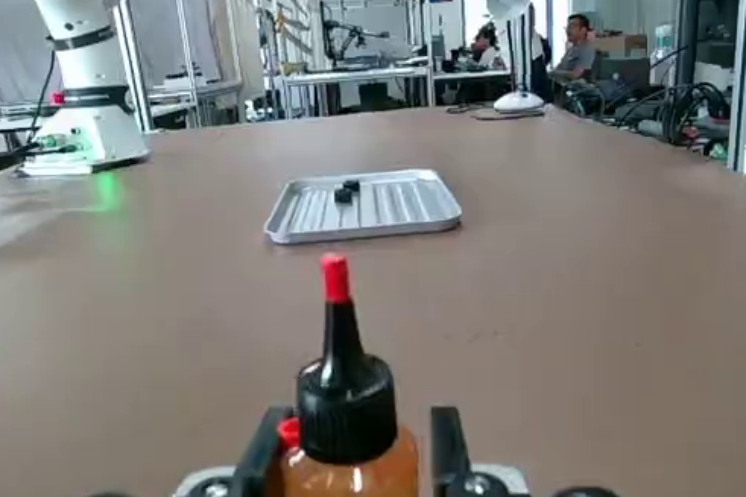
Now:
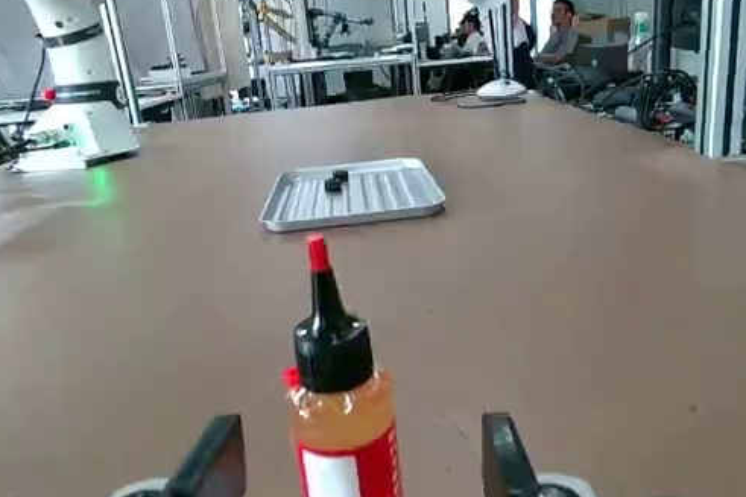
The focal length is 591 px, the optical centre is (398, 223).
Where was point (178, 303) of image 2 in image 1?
[170, 319]
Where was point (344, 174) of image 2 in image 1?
[354, 184]
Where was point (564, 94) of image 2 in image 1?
[583, 108]
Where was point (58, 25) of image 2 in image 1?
[68, 27]
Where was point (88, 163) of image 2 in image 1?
[95, 168]
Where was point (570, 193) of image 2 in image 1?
[596, 209]
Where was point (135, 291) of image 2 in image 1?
[126, 305]
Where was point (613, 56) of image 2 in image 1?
[634, 70]
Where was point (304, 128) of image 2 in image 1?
[317, 138]
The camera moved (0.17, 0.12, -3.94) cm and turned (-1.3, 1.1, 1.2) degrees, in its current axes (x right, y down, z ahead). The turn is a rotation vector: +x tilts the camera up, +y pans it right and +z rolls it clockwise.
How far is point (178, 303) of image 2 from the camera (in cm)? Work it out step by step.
In image 1: (170, 319)
Lens distortion: small
With the camera's turn undone = (170, 319) rotated by (1.3, -1.1, -1.2) degrees = (160, 311)
Parallax in x = 160 - 178 = -18 px
Pixels from centre = 160 - 398 = -238 px
Depth = (focal length * move right - pixels from centre * move ahead) / parallax = (591 * 0.17 - (-238) * (-3.94)) / (-18) = (100.47 - 937.72) / (-18) = -837.25 / (-18) = 46.5 cm
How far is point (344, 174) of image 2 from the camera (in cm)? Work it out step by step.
In image 1: (354, 184)
Lens distortion: small
With the camera's turn undone = (354, 184) rotated by (1.3, -1.1, -1.2) degrees = (342, 171)
Parallax in y = 171 - 174 = -3 px, too small to triangulate
Depth: about 78.9 cm
